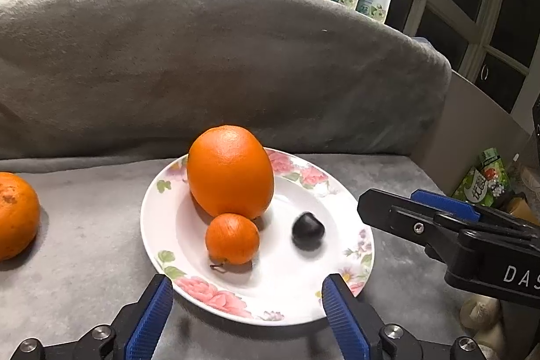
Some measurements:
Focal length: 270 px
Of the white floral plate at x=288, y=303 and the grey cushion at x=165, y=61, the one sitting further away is the grey cushion.
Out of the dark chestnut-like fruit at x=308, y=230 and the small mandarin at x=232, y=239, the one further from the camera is the dark chestnut-like fruit.
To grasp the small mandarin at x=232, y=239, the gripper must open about 3.7 centimeters.
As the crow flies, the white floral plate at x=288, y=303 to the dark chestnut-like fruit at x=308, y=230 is 6.7 centimeters.
